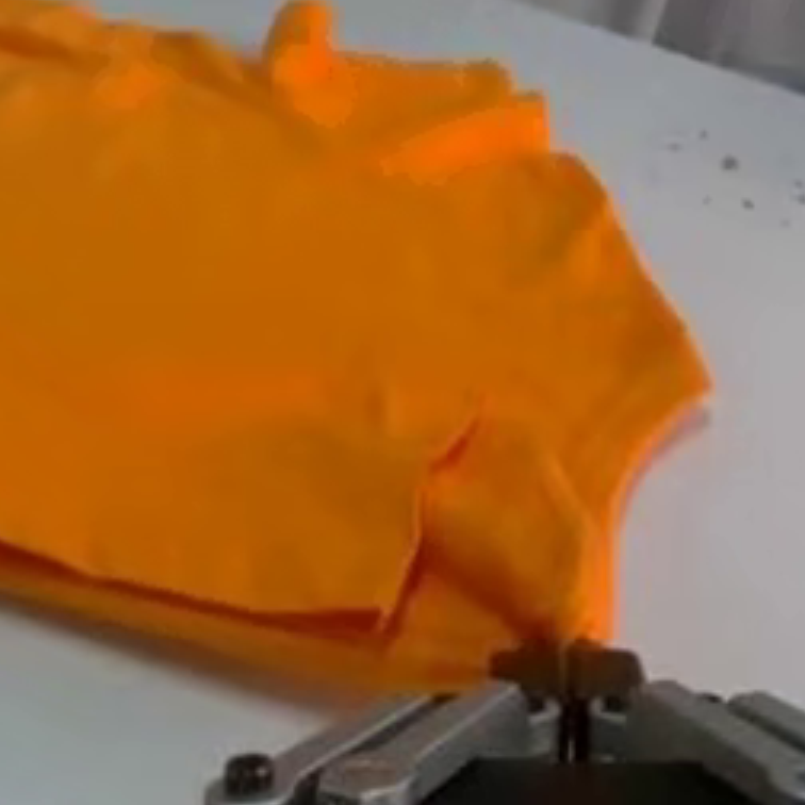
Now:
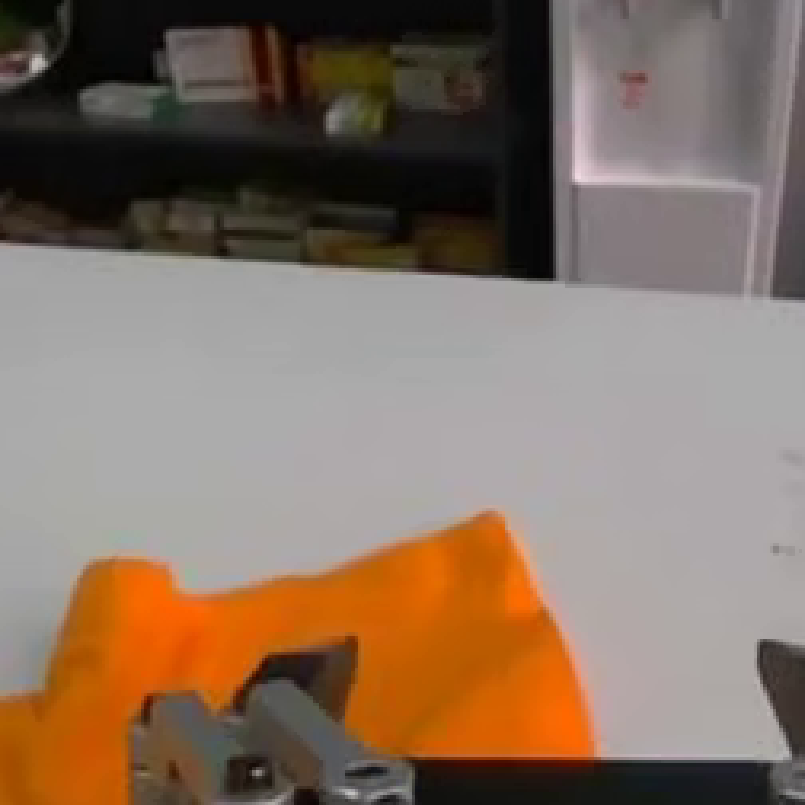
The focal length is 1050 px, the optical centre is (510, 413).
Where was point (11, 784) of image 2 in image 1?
[235, 104]
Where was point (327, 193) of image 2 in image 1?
out of view
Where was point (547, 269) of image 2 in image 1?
hidden
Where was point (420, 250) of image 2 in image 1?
hidden
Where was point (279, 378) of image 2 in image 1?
out of view
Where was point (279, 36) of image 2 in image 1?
out of view
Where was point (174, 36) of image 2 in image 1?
out of view
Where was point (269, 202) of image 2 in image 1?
out of view
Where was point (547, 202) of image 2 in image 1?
hidden
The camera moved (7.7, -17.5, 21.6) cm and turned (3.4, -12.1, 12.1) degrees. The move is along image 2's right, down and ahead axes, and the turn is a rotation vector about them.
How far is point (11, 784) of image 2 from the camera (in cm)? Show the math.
In image 1: (235, 104)
Lens distortion: small
With the camera's turn undone = (235, 104) rotated by (-3.4, 12.1, -12.1) degrees = (415, 219)
Disparity in y = 219 - 784 = -565 px
Pixels from centre = 219 - 413 = -194 px
Depth = (focal length * move down - pixels from centre * move ahead) / disparity = (1050 * (-17.5) - (-194) * 21.6) / (-565) = (-18375 - (-4190.4)) / (-565) = -14184.6 / (-565) = 25.1 cm
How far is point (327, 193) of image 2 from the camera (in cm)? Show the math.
In image 1: out of view, so can't triangulate
Depth by eye: about 179.6 cm
